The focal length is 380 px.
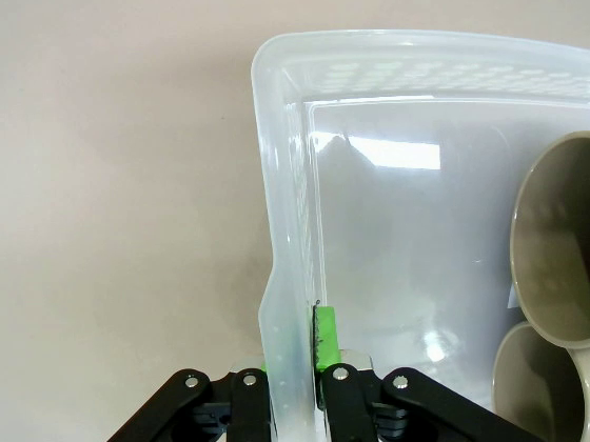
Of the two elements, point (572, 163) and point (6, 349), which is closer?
point (572, 163)

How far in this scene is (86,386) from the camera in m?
0.244

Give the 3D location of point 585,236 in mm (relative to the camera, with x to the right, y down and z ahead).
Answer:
(156, 7, 163)

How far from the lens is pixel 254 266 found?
0.664 feet

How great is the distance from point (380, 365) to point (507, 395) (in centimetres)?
7.8

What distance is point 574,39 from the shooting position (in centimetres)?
15.1

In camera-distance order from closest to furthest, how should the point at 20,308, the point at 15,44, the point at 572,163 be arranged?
the point at 572,163
the point at 15,44
the point at 20,308

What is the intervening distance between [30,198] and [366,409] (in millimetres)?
227

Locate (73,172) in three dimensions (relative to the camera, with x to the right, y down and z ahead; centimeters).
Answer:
(-12.8, -2.9, 19.5)

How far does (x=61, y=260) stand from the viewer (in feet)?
0.696

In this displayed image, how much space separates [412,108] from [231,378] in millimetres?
140

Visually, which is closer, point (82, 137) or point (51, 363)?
point (82, 137)

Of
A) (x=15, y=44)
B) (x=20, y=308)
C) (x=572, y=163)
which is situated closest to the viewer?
(x=572, y=163)

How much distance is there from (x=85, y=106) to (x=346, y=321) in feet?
0.616

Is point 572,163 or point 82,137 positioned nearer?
point 572,163

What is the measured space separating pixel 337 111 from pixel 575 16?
151 millimetres

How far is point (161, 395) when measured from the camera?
94mm

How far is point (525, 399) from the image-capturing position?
0.530 ft

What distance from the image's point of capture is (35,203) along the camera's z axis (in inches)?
7.97

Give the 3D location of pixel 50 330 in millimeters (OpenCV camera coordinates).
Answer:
(-179, 80, 231)

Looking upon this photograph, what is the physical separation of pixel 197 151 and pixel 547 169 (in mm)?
173

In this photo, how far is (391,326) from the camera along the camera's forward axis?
0.202 metres

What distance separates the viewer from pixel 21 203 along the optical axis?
0.667 ft
